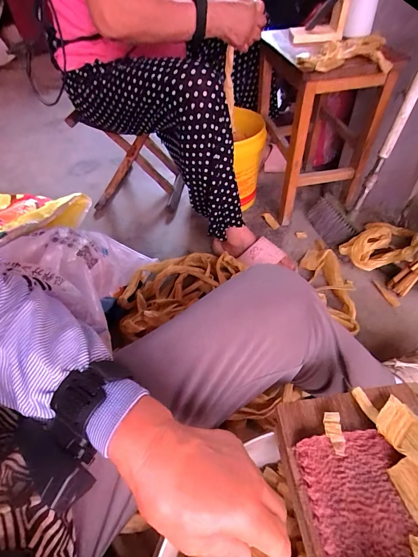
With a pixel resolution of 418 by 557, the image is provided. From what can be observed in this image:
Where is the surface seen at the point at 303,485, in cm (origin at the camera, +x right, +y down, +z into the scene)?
(8.1, 17.8, 27.2)

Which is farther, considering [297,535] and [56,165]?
[56,165]

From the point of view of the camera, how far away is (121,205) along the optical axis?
1.110m

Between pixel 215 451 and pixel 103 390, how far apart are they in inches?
3.75

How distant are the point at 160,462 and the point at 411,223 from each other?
0.963 meters

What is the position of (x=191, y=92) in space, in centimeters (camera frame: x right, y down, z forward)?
(-3.3, -34.5, 59.2)

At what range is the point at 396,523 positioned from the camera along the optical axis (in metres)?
0.248

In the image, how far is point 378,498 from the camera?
26.0 centimetres

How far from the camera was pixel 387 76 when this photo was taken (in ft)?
2.252

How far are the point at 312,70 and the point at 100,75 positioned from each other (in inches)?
18.09

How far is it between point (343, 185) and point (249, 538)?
99.1cm

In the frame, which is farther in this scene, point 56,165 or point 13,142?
point 13,142

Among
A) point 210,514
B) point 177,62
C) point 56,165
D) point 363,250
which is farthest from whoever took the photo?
point 56,165

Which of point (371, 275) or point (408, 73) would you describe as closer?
point (408, 73)

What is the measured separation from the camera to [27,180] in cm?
121.9

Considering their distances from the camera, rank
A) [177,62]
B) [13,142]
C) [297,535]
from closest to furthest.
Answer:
[297,535] < [177,62] < [13,142]

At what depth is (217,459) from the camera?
23.1cm

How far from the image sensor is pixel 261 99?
1.014m

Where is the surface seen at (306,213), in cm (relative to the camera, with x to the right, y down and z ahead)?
(31.6, -21.1, 103.4)

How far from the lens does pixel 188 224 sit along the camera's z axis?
1008 millimetres

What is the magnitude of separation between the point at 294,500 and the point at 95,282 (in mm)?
538

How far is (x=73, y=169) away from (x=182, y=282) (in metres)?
0.757

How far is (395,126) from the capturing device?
2.346 ft
